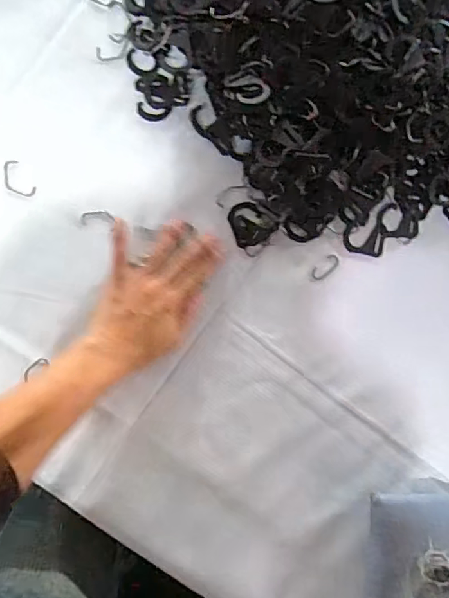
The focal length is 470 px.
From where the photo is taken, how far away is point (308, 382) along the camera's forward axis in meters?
0.480

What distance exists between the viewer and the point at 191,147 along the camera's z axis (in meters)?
0.474

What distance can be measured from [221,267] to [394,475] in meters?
0.275

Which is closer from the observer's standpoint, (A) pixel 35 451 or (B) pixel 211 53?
(A) pixel 35 451

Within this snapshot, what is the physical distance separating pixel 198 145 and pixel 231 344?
203 mm

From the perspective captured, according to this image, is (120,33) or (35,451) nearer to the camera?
(35,451)

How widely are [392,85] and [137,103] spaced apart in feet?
0.809

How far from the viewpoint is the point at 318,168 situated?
0.473m

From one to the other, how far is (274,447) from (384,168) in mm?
303

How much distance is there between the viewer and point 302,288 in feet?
1.586

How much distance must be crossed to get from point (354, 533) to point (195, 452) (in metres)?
0.178

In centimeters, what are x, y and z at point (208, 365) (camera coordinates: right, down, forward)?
(-1.6, 6.6, 46.7)

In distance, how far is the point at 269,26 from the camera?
45.2cm

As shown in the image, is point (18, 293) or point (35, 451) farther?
point (18, 293)

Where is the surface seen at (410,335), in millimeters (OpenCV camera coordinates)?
(196, 38, 500)

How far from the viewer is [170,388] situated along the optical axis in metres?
0.460

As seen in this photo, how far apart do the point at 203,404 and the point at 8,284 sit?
21.9cm

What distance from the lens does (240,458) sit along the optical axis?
46.5cm

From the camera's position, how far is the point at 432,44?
45.7 centimetres

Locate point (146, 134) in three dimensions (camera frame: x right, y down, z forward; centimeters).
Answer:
(-7.7, -16.3, 47.0)

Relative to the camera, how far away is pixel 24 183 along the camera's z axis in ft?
1.489
